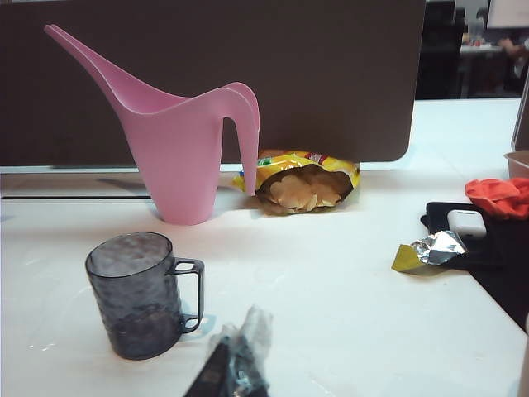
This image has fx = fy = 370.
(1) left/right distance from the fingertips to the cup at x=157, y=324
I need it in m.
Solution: left by 0.099 metres
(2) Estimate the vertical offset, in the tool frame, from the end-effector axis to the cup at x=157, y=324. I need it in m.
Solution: down by 0.203 metres
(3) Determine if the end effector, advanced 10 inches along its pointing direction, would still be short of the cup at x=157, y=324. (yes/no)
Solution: no
